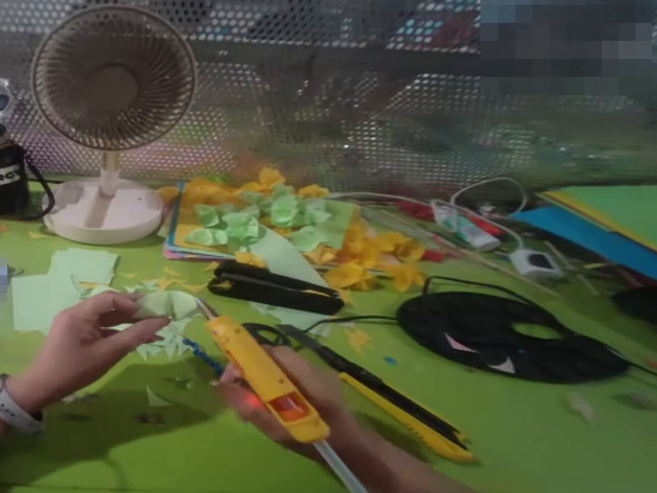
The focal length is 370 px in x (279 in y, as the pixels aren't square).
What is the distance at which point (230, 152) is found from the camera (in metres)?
0.83

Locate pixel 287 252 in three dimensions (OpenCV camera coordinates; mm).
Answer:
(-46, 8, 557)

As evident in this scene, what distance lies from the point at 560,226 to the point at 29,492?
0.84 metres

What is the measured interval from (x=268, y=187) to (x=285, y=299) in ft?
0.94

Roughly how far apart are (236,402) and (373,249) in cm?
43.7

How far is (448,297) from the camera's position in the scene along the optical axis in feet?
2.02

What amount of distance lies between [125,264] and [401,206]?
53.2cm

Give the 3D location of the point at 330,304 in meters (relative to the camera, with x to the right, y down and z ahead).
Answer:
(0.006, 0.093, 0.521)

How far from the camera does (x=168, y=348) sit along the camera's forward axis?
0.37m

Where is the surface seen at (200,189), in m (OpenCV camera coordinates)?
(-0.183, -0.130, 0.623)

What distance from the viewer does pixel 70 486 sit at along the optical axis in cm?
21.7

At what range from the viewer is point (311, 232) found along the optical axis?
0.57m

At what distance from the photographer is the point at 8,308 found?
1.051 feet

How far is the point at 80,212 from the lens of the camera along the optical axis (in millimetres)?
472

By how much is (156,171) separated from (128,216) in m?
0.19

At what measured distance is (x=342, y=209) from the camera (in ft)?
2.23

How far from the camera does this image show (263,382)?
23.3cm

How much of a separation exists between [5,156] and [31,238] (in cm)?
15.7
